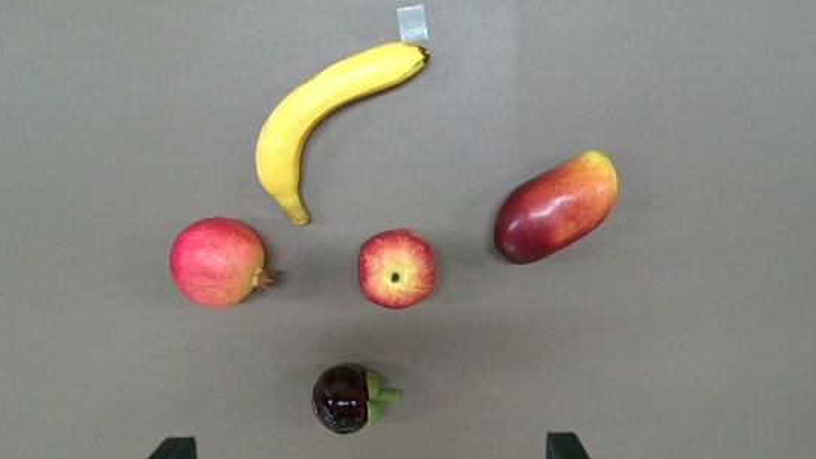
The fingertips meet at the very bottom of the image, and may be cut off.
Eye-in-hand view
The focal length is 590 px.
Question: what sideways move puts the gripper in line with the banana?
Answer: 2.1 centimetres to the left

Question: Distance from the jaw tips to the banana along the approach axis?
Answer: 33.9 centimetres

